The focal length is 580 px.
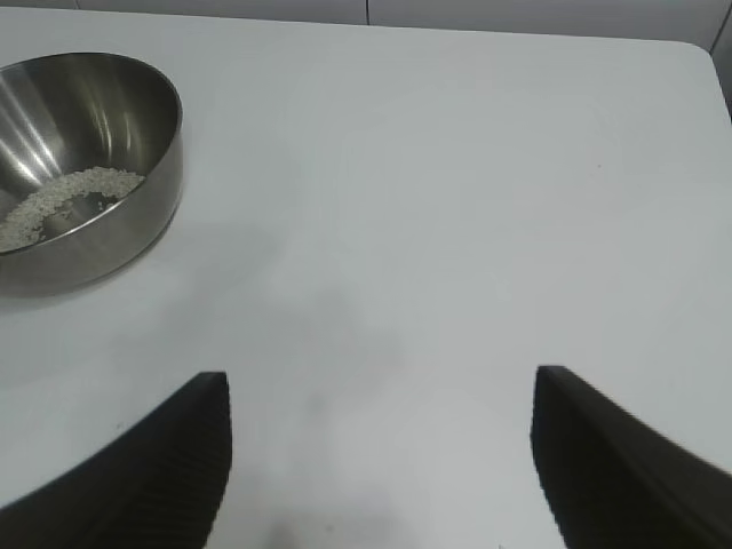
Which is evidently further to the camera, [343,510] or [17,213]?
[17,213]

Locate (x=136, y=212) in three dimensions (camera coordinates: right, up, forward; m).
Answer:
(-0.141, 0.030, 0.357)

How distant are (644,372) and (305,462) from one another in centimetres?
20.7

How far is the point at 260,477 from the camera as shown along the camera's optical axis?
1.017 feet

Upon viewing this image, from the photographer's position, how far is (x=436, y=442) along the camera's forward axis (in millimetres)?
324

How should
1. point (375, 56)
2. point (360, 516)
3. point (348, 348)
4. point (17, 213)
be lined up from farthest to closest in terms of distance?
point (375, 56) > point (17, 213) > point (348, 348) > point (360, 516)

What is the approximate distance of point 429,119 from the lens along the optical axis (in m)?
0.534

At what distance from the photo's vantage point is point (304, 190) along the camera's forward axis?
0.465 meters

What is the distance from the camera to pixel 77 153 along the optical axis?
0.477 meters

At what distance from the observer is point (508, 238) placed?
1.412 feet

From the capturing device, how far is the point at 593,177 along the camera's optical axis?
47.9 centimetres

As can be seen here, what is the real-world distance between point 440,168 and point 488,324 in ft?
0.525

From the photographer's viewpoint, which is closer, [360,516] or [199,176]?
[360,516]

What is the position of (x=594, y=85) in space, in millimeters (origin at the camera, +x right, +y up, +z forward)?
(218, 172, 575)

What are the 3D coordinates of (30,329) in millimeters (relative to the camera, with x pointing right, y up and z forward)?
(-214, -43, 373)

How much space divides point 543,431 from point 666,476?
3.7cm

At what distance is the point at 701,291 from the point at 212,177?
1.212 ft

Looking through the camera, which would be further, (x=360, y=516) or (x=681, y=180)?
(x=681, y=180)

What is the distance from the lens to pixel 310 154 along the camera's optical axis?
1.628 feet

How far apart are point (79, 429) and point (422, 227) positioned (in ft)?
0.845

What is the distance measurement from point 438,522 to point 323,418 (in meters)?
0.083

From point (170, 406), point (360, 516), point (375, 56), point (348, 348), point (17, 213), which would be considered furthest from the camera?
point (375, 56)

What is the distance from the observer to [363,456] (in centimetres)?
31.8
